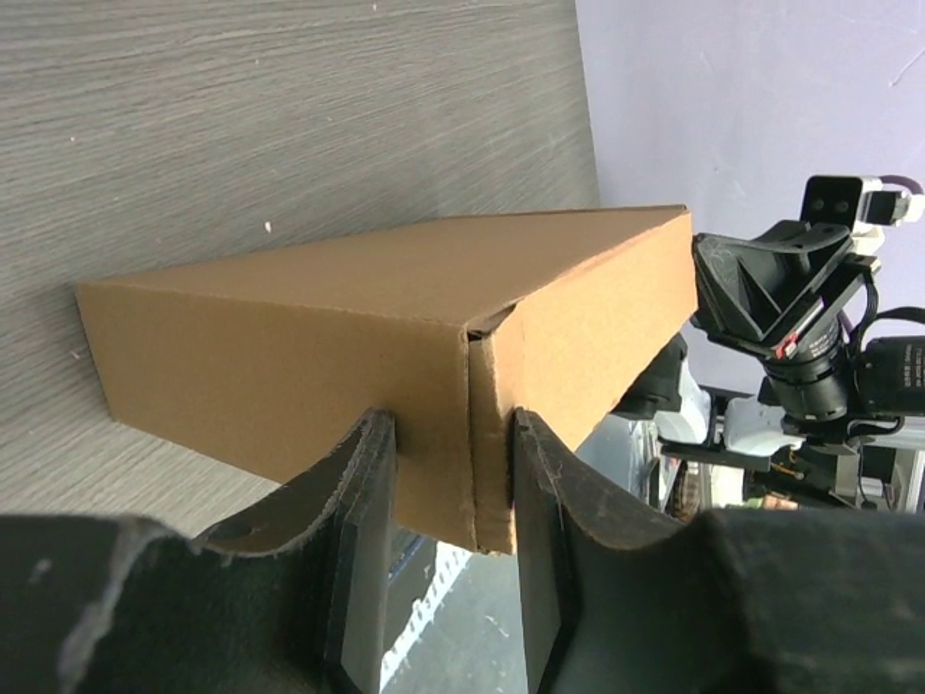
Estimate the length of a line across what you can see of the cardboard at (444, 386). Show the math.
Physical span ≈ 21.4 cm
Edge pixels: (110, 404), (635, 376)
Span in pixels = sqrt((635 - 110)^2 + (404 - 376)^2) = 526 px
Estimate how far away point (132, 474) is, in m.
0.246
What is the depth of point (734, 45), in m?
0.616
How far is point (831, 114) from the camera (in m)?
0.606
